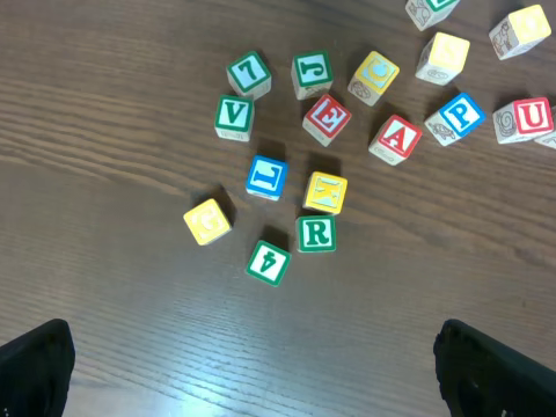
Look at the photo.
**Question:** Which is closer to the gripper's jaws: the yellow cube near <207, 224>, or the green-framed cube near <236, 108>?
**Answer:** the yellow cube

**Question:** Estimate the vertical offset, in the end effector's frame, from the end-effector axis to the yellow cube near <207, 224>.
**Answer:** down: 7.9 cm

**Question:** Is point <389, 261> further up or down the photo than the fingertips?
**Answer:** up

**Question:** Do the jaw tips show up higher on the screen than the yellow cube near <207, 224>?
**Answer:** no

